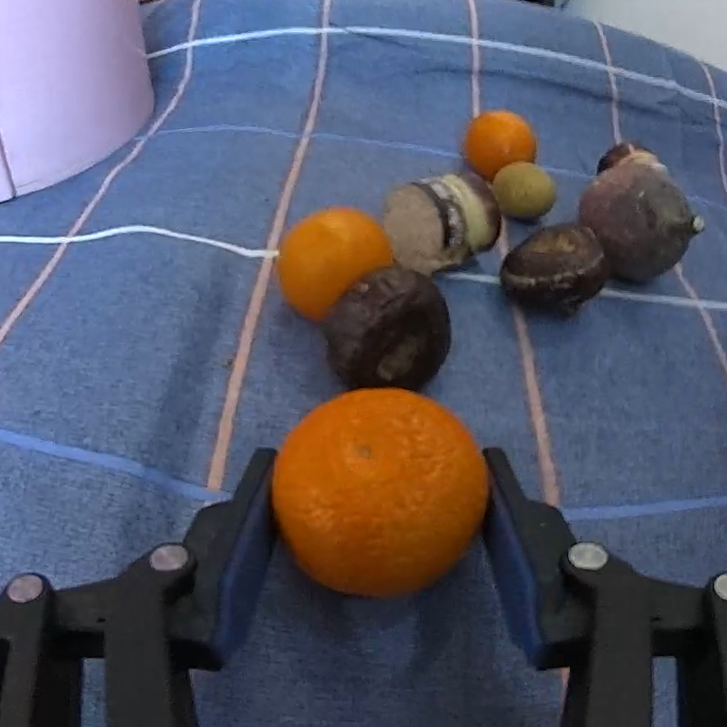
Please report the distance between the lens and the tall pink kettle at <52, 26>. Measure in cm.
15.9
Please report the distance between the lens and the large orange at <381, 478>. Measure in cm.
9.2
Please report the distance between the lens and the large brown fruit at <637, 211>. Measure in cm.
16.9
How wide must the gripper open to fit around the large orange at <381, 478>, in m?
0.044
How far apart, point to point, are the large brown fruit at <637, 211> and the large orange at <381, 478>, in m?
0.145
